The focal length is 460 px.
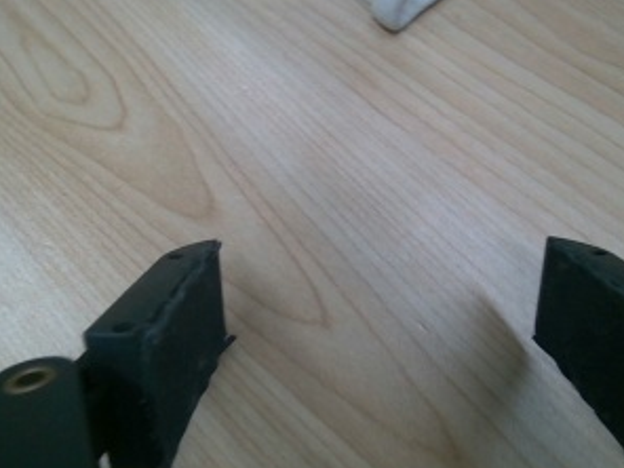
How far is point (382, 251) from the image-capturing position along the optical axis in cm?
11.6

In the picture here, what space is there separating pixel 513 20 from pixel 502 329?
10.5 centimetres

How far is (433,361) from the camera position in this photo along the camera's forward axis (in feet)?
0.35

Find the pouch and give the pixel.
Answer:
(403, 1)

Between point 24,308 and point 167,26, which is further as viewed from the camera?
point 167,26

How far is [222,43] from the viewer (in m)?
0.14

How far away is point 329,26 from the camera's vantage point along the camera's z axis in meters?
0.14

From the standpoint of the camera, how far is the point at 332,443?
9.8 centimetres

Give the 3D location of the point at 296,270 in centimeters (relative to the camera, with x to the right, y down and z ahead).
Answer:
(-0.4, 0.9, 11.3)

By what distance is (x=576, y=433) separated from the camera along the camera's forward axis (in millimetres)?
100

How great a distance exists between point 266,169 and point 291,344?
0.154ft

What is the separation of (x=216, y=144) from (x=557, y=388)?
4.16 inches

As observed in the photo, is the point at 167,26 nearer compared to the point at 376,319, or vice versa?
the point at 376,319

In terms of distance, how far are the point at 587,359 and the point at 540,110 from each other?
8.6 cm

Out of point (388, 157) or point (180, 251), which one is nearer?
point (180, 251)

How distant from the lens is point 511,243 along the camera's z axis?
0.385ft

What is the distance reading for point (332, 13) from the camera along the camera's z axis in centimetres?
14.7

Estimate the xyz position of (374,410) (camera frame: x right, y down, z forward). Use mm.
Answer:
(14, 39, 101)
